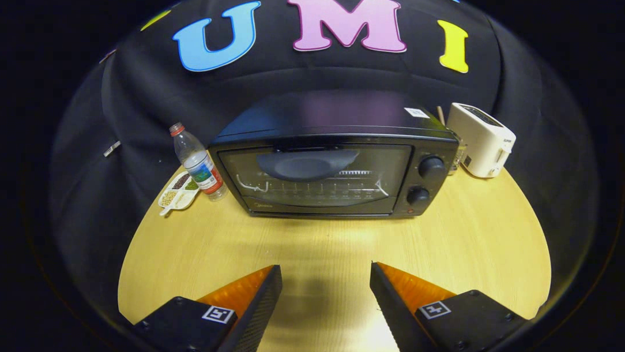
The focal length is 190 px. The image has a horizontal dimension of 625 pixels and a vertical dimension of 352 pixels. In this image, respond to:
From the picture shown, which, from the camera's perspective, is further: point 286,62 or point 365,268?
point 286,62

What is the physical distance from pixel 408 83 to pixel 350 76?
0.230m

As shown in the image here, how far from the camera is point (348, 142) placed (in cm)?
18.4

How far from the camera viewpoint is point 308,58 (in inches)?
20.53

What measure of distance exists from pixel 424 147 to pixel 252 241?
0.300 metres

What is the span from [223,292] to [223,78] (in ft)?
2.466

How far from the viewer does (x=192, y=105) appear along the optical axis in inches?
24.23

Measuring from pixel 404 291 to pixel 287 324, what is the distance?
206mm

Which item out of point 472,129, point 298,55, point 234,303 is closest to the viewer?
point 234,303

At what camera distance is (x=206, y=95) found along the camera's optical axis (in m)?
0.595

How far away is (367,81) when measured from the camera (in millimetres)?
576

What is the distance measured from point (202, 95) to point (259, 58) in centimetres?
29.0

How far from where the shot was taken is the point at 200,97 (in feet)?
1.960

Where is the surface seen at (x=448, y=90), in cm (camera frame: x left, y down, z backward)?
(-56.5, -44.0, -54.5)

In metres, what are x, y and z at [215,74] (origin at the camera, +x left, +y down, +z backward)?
(0.381, -0.450, -0.534)

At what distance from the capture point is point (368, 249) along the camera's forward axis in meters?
0.260

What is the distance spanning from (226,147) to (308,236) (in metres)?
0.200

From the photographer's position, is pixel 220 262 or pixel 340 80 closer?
pixel 220 262

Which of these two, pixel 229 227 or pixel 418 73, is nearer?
pixel 229 227

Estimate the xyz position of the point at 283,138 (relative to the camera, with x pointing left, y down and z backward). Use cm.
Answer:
(3.1, -4.5, -19.0)

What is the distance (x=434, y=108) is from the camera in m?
0.619

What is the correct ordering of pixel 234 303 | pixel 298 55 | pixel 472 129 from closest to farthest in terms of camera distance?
pixel 234 303 → pixel 472 129 → pixel 298 55

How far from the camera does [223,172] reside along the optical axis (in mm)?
237
